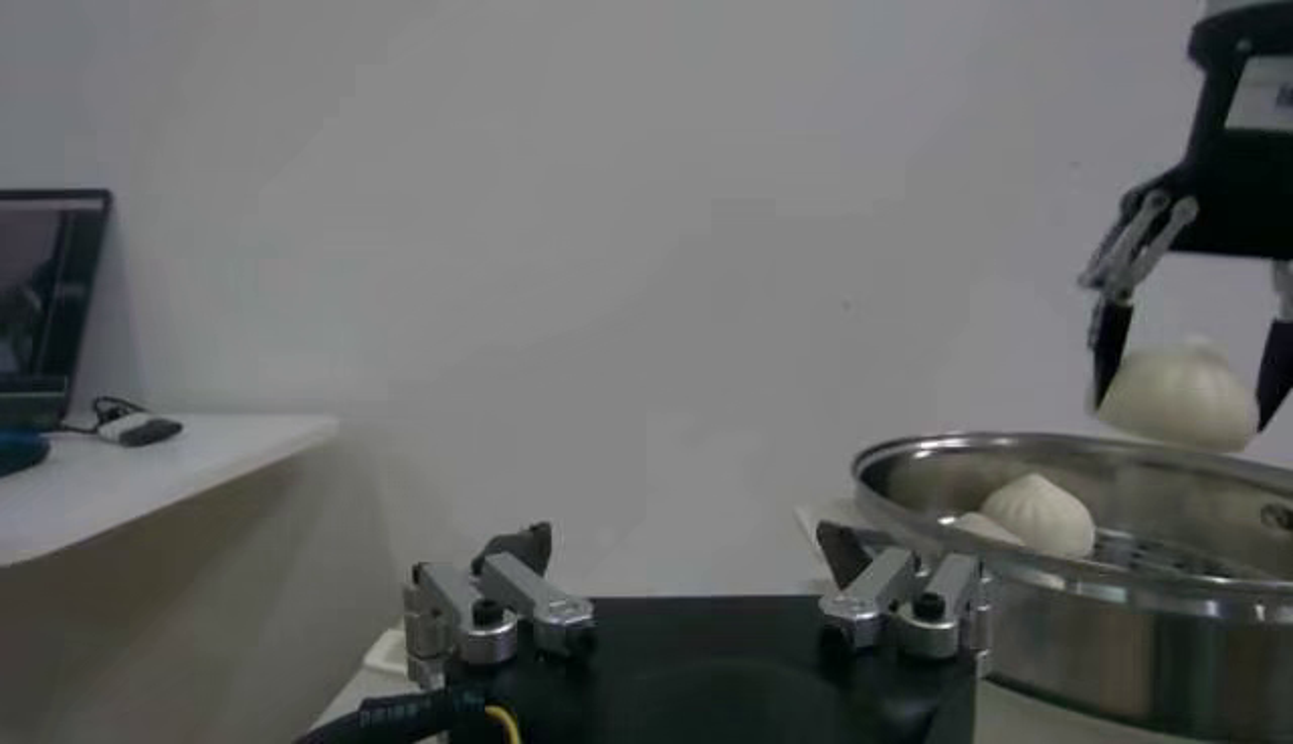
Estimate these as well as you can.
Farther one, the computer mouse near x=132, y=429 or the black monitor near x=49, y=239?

the black monitor

